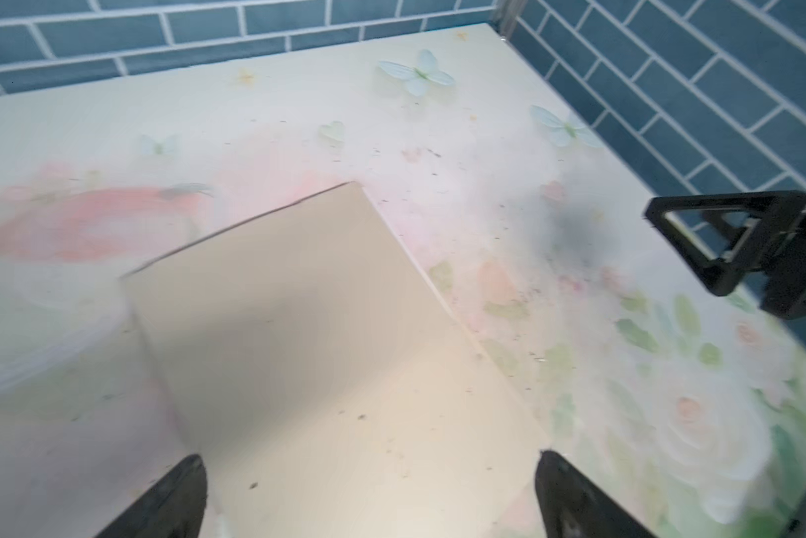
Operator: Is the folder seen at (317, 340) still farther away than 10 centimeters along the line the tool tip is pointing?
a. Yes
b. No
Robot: a
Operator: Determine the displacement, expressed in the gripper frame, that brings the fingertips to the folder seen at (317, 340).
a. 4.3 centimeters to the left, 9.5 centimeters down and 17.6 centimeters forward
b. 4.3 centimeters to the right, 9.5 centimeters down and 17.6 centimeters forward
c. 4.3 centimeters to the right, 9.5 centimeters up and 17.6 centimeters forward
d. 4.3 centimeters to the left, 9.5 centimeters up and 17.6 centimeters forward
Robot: a
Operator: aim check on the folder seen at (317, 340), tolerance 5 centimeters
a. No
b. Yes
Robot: a
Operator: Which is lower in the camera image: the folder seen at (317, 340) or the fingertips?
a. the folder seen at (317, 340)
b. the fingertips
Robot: b
